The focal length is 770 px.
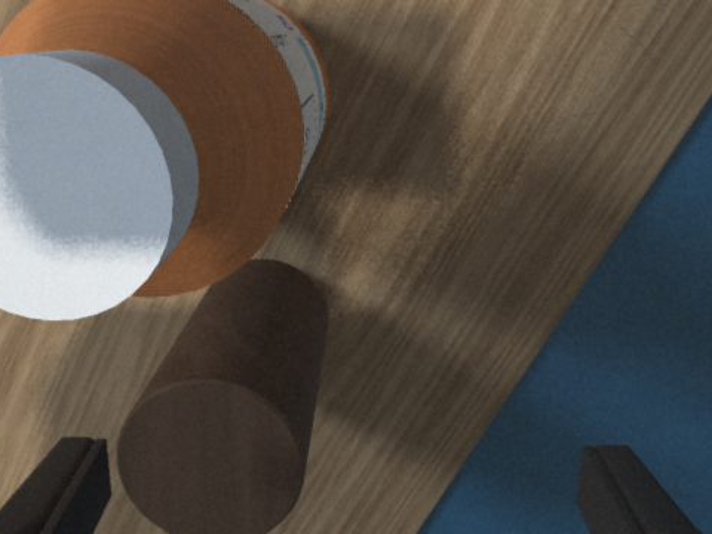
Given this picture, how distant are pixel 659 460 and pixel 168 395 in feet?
0.508

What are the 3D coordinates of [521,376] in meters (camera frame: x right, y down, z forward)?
(0.046, 0.031, 0.218)

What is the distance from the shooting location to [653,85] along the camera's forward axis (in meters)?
0.193

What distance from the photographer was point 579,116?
0.642 feet

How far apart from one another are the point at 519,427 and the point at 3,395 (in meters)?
0.151

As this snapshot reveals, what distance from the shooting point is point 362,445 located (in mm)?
226

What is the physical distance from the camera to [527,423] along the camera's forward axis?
22.5 cm

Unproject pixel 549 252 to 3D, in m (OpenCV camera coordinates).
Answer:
(0.051, -0.004, 0.207)

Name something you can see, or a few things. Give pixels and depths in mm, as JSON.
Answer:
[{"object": "bottle", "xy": [116, 150], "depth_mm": 83}, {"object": "cylinder", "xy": [230, 407], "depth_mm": 139}]

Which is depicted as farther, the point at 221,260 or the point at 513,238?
the point at 513,238

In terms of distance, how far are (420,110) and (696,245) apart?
82mm

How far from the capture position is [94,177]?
0.275ft

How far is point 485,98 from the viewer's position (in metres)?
0.195

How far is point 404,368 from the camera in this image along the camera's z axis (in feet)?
0.715

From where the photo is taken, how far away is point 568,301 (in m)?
0.211

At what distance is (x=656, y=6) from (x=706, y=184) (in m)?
0.048

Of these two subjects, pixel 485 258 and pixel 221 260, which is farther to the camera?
pixel 485 258
